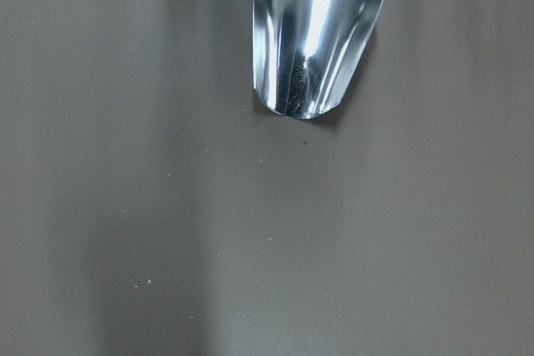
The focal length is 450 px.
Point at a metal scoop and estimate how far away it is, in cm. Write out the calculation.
Pixel: (318, 2)
Edge pixels: (253, 36), (369, 36)
Size in the image = 369 - 253 = 116 px
Real size ~ 8.9 cm
Distance from the camera = focal length * real size / size in the image = 450 * 8.9 / 116 = 34.5 cm
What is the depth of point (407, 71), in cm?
36.4
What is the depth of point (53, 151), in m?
0.369
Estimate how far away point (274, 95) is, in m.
0.355
